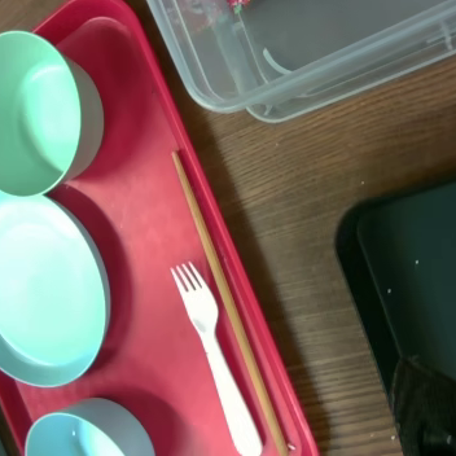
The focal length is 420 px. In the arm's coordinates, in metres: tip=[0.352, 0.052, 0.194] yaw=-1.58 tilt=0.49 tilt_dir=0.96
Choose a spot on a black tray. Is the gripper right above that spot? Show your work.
Black tray: at (442, 241)
Spot straight below the gripper: (313, 230)
Offset right in the picture ≈ 0.074 m
Offset up in the picture ≈ 0.001 m
Picture right, in the arm's axes = (cos(yaw), sin(yaw)) = (cos(-1.58), sin(-1.58)) = (-0.009, -1.000)
Picture up, in the arm's axes = (-sin(yaw), cos(yaw)) = (1.000, -0.009)
Move = offset right × picture right + offset up × picture up = 0.074 × (-0.009, -1.000) + 0.001 × (1.000, -0.009) = (0.000, -0.074) m
Target = tip + move = (0.352, 0.052) + (0.000, -0.074) = (0.352, -0.022) m
Distance to move = √(0.000² + (-0.074)²) = 0.074 m
Lined up (within 0.02 m)? 0.074 ≥ 0.02, so no
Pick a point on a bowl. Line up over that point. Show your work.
Bowl: at (30, 100)
Spot straight below the gripper: (313, 230)
Offset right in the picture ≈ -0.234 m
Offset up in the picture ≈ 0.094 m
Picture right, in the arm's axes = (cos(yaw), sin(yaw)) = (cos(-1.58), sin(-1.58)) = (-0.009, -1.000)
Picture up, in the arm's axes = (-sin(yaw), cos(yaw)) = (1.000, -0.009)
Move = offset right × picture right + offset up × picture up = -0.234 × (-0.009, -1.000) + 0.094 × (1.000, -0.009) = (0.096, 0.233) m
Target = tip + move = (0.352, 0.052) + (0.096, 0.233) = (0.448, 0.285) m
Distance to move = √(0.096² + 0.233²) = 0.252 m
Lined up before moving (within 0.02 m)? 0.252 ≥ 0.02, so no
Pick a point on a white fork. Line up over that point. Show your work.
White fork: at (197, 296)
Spot straight below the gripper: (313, 230)
Offset right in the picture ≈ -0.081 m
Offset up in the picture ≈ -0.054 m
Picture right, in the arm's axes = (cos(yaw), sin(yaw)) = (cos(-1.58), sin(-1.58)) = (-0.009, -1.000)
Picture up, in the arm's axes = (-sin(yaw), cos(yaw)) = (1.000, -0.009)
Move = offset right × picture right + offset up × picture up = -0.081 × (-0.009, -1.000) + (-0.054) × (1.000, -0.009) = (-0.053, 0.081) m
Target = tip + move = (0.352, 0.052) + (-0.053, 0.081) = (0.299, 0.133) m
Distance to move = √((-0.053)² + 0.081²) = 0.097 m
Lined up before moving (within 0.02 m)? 0.097 ≥ 0.02, so no
